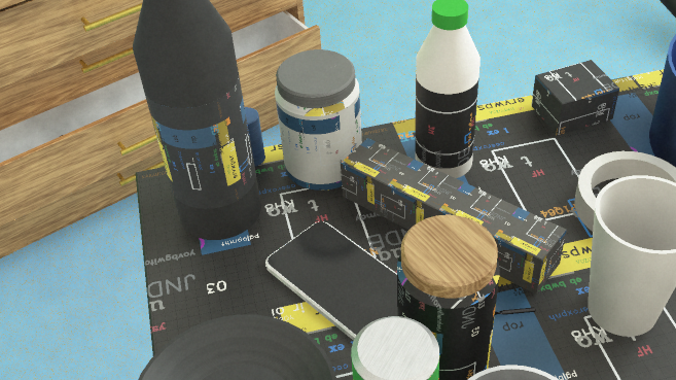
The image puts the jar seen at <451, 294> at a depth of fifty-two centimetres.
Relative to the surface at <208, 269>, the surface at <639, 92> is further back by fourteen centimetres.
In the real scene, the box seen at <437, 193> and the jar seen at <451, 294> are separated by twenty-one centimetres, point to point.
